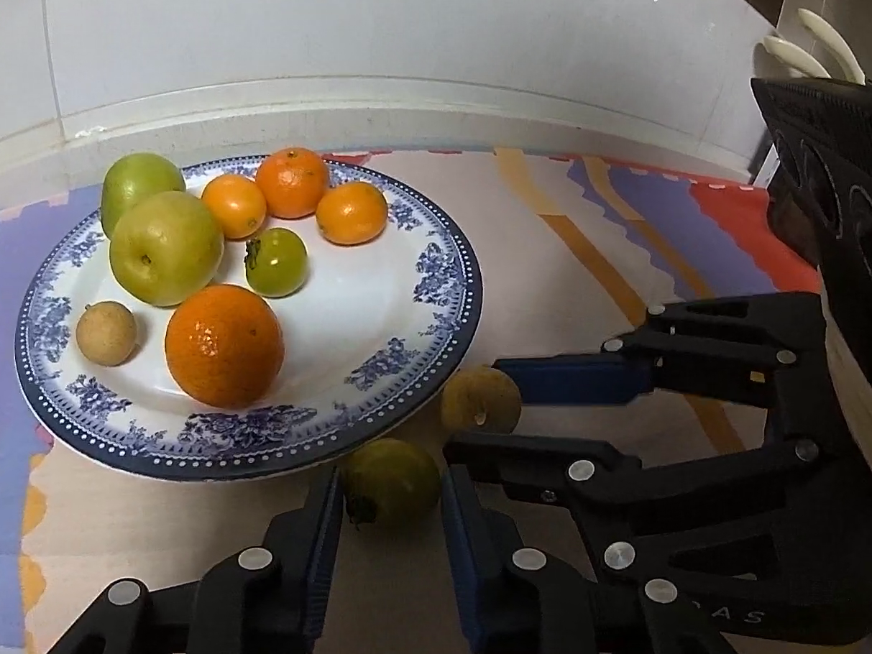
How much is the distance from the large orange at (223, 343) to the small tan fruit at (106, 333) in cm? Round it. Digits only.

6

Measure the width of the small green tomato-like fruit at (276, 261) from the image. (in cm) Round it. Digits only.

3

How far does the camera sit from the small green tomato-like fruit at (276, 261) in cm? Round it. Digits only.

17

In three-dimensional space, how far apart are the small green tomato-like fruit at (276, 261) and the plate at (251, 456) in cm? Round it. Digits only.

8

